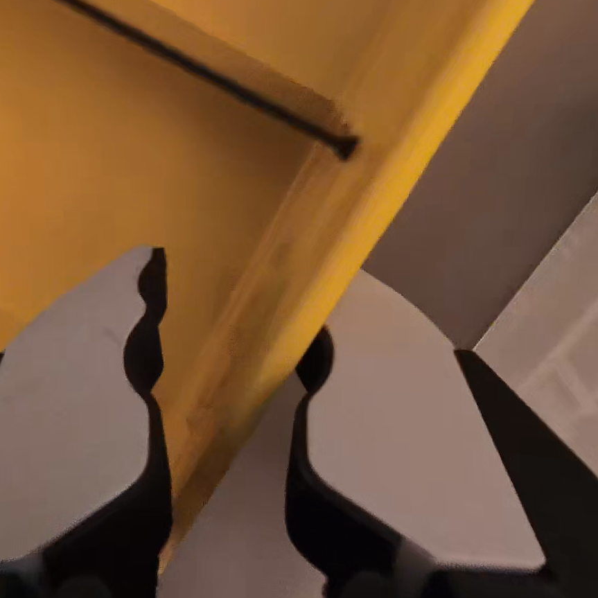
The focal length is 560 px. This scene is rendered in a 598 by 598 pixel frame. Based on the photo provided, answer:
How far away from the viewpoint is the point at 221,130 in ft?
0.586

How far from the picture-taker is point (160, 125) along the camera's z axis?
0.180 metres

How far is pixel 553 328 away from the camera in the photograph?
6.08 inches

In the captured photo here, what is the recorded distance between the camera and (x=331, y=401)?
3.40 inches

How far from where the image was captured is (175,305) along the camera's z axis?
0.204 meters

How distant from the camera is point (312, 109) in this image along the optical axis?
136 mm

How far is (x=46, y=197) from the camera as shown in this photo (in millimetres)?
193

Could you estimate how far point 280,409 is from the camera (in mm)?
219

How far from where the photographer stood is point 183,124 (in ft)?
0.588
